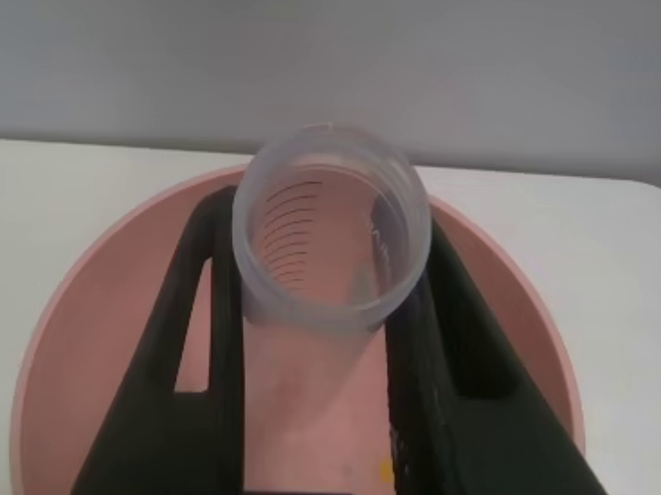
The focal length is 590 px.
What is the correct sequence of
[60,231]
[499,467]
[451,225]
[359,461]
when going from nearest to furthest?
[499,467]
[451,225]
[359,461]
[60,231]

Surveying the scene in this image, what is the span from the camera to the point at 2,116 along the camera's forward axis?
0.903 ft

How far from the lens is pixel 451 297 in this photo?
0.319 ft

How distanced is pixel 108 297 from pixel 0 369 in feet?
0.291

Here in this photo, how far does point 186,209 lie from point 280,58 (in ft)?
0.273

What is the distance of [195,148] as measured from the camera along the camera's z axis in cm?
29.0

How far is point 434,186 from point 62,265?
177 mm

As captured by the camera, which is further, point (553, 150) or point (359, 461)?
point (553, 150)

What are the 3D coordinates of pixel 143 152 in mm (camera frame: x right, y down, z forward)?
(-95, -49, 288)

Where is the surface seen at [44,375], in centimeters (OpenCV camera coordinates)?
(-8.1, 3.6, 15.7)

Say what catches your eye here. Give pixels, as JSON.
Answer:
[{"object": "emptied tube", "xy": [332, 231]}]

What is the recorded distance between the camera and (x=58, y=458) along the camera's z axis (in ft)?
0.508

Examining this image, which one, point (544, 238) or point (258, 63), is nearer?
point (258, 63)

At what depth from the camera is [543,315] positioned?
0.171m

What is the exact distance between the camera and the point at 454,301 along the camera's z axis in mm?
97

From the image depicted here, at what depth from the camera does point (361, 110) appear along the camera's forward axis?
10.29 inches

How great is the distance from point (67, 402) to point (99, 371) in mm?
16

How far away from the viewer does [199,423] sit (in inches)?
3.00
